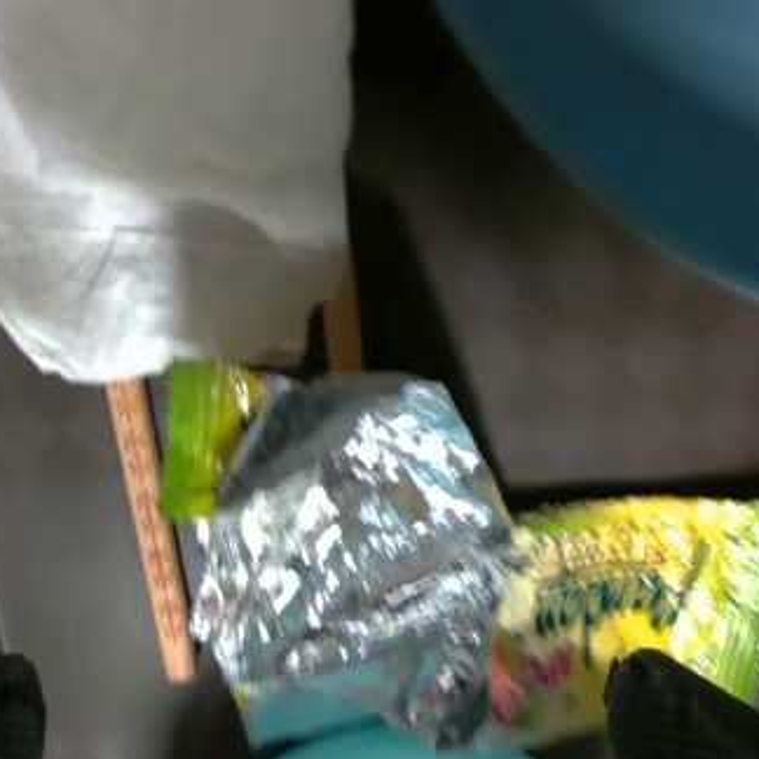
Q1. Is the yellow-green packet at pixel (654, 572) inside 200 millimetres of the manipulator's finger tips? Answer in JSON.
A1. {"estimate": true}

